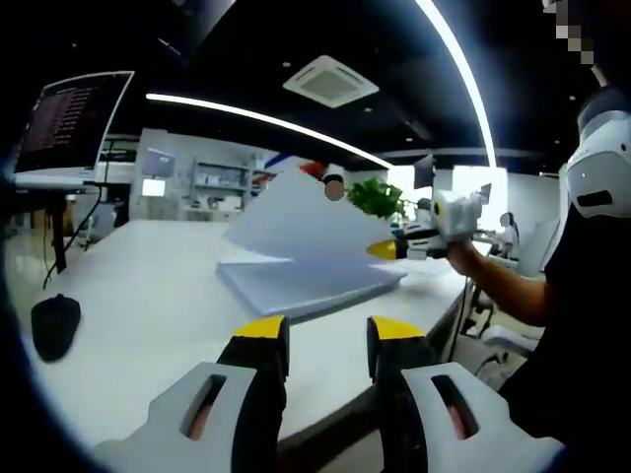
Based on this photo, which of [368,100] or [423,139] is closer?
[368,100]

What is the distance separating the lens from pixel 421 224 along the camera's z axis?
343 mm

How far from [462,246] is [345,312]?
0.213 metres

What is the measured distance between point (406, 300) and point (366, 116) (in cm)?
415.8

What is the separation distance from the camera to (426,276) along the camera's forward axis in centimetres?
45.0

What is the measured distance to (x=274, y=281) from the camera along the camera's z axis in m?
0.299

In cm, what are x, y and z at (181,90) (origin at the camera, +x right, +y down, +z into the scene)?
(-244.4, -240.6, 229.1)

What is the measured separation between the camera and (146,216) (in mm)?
1977

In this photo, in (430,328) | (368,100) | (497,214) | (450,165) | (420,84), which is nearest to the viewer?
(430,328)

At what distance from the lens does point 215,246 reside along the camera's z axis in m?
0.531

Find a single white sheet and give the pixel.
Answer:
[296, 221]

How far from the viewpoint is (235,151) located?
16.213 feet

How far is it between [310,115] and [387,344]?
4.418 meters

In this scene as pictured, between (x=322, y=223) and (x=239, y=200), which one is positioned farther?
(x=239, y=200)

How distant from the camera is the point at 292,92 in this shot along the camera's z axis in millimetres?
2883

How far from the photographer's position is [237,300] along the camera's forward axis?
0.250m

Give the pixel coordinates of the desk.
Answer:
(128, 286)

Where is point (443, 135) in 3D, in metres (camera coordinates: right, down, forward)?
(2.690, -2.188, 3.846)

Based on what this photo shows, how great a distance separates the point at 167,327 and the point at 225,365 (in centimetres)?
15.8
